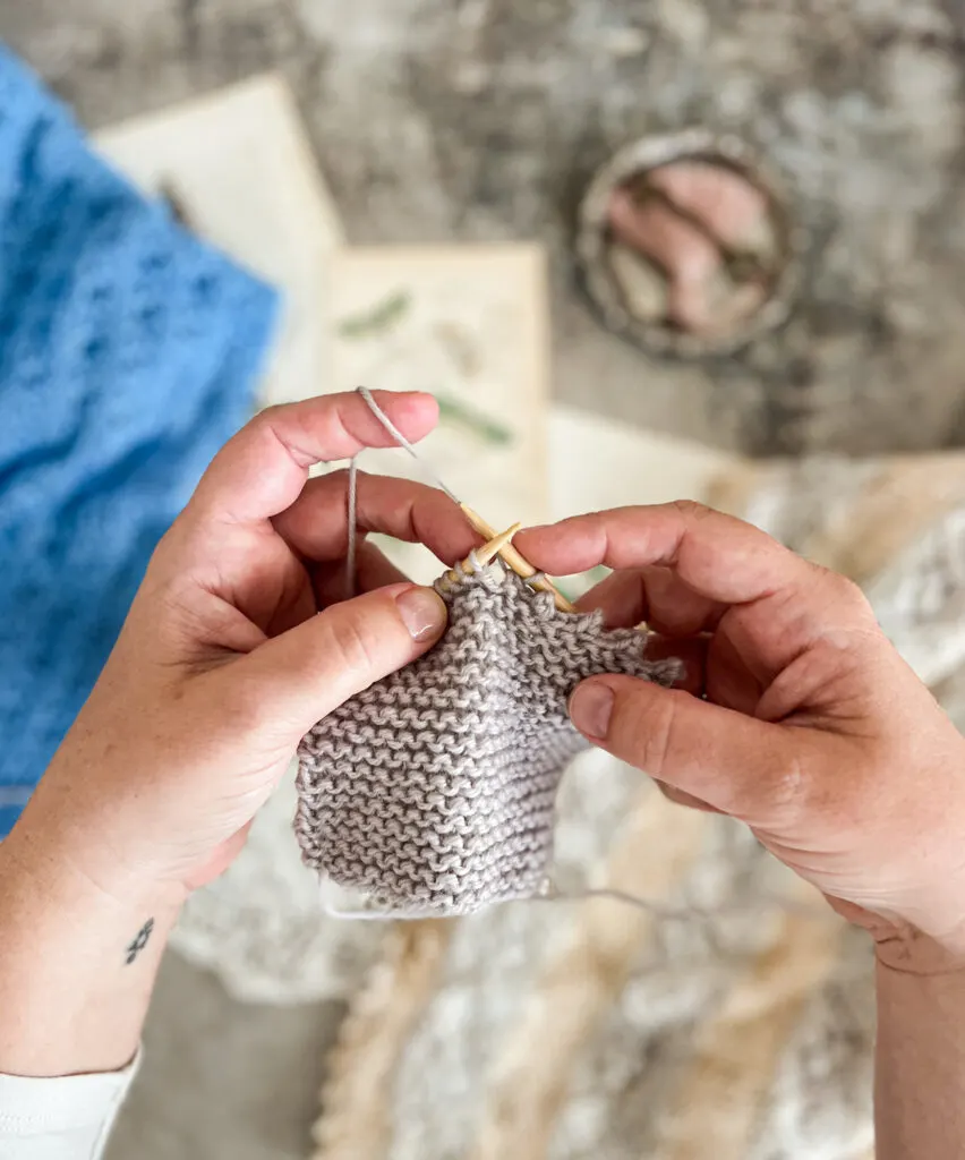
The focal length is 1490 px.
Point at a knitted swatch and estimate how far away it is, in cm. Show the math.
Position in the image: (459, 755)
Edges: (347, 886), (577, 615)
Apparent size = sqrt((577 - 347)**2 + (886 - 615)**2) = 355 px
Actual size ~ 10.0 cm
Depth = focal length * actual size / apparent size = 1490 * 10.0 / 355 = 42.0 cm
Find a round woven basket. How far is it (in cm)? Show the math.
Position in the image: (601, 242)
Edges: (616, 154), (758, 335)
Apparent size = sqrt((758 - 616)**2 + (335 - 154)**2) = 230 px
Actual size ~ 9.2 cm
Depth = focal length * actual size / apparent size = 1490 * 9.2 / 230 = 59.6 cm
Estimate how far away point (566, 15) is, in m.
0.611
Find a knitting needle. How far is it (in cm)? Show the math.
Position in the image: (518, 561)
Edges: (460, 505), (574, 612)
Apparent size = sqrt((574 - 460)**2 + (612 - 505)**2) = 156 px
Actual size ~ 4.3 cm
Depth = focal length * actual size / apparent size = 1490 * 4.3 / 156 = 41.1 cm
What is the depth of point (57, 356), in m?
0.528
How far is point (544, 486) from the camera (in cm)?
60.7
